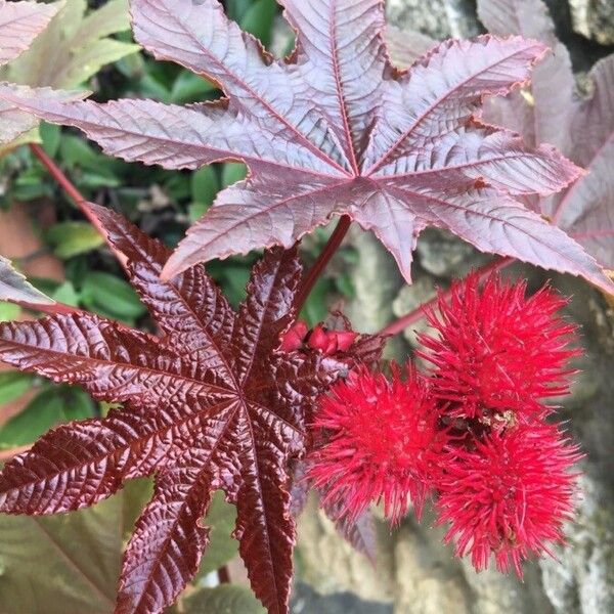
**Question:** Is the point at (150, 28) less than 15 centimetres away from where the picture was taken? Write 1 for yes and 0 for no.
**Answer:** 0

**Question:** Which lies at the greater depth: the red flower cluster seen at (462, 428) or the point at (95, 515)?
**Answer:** point at (95, 515)

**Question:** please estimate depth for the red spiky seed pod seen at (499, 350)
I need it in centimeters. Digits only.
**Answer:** 21.6

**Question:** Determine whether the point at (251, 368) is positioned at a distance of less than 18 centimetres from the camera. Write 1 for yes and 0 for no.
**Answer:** 0

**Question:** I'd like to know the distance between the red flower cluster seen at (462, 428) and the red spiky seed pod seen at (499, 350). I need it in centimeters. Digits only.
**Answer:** 2.0

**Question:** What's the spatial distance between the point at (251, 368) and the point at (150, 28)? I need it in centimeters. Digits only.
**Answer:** 7.6

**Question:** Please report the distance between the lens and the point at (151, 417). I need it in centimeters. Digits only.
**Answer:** 22.9

